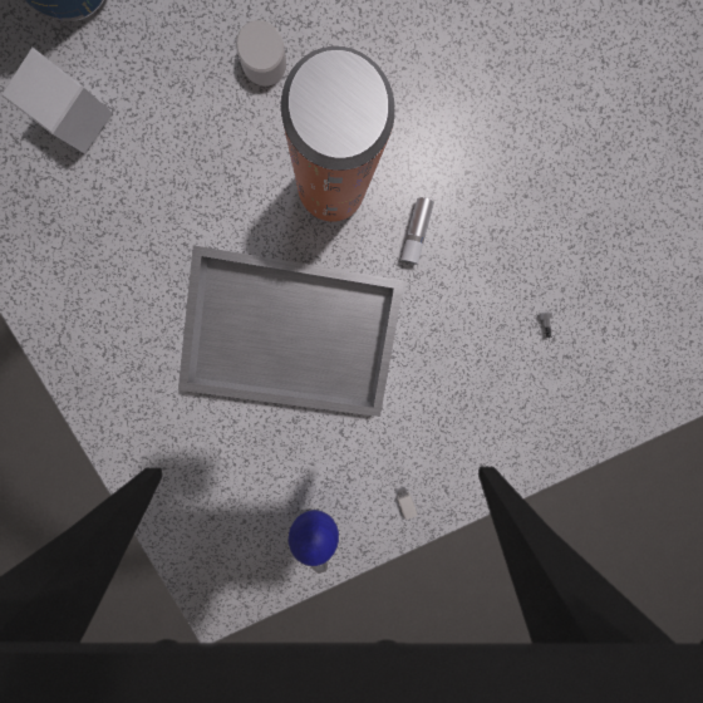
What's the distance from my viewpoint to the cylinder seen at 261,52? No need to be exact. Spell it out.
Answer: twenty-seven centimetres
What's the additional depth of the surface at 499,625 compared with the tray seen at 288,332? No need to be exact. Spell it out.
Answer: one hundred fourteen centimetres
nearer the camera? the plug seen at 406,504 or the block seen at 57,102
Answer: the block
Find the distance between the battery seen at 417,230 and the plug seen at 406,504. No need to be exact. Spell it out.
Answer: twenty-three centimetres
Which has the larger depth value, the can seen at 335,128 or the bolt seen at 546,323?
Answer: the bolt
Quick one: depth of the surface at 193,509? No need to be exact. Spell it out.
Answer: thirty-three centimetres
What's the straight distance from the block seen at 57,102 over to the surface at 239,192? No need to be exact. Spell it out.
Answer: twelve centimetres
